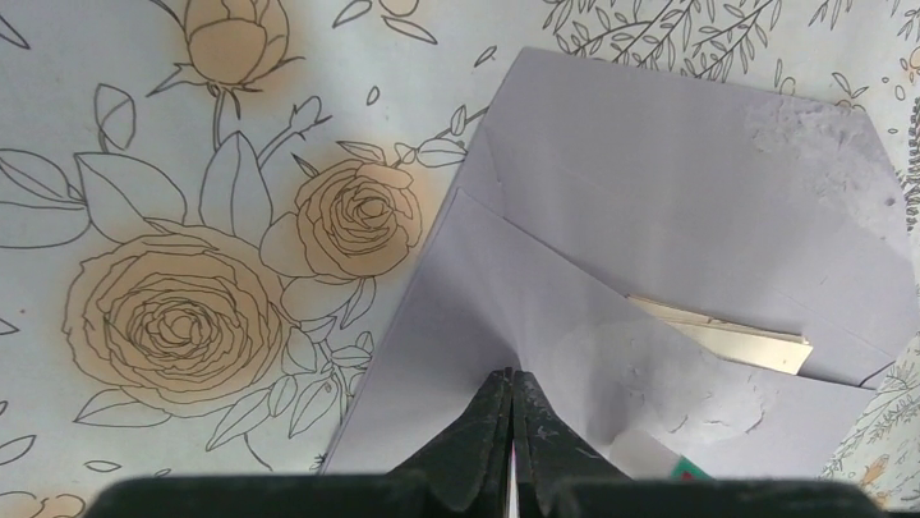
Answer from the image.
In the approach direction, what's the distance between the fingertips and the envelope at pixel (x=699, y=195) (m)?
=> About 0.04 metres.
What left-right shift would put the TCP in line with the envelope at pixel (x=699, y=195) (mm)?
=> Right by 53 millimetres.
